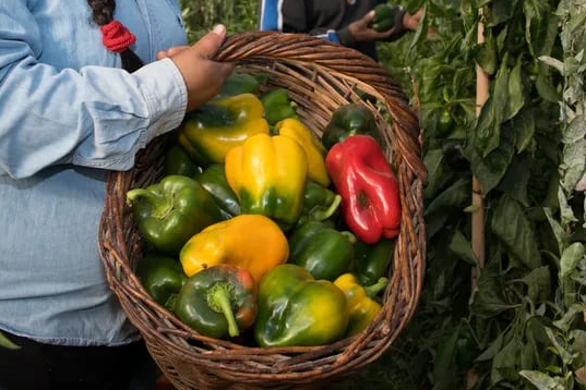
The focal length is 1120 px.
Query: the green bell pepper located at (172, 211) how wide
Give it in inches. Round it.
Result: Approx. 4 inches
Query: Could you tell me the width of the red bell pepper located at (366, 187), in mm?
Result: Approx. 72 millimeters
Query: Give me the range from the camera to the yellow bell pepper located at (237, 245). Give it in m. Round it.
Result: Approx. 1.28 meters
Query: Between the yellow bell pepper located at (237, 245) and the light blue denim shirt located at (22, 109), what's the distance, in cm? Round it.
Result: Approx. 30 centimeters
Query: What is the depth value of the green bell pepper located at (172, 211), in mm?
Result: Approx. 1306 millimeters
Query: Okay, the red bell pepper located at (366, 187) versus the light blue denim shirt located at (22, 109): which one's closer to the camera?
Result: The light blue denim shirt
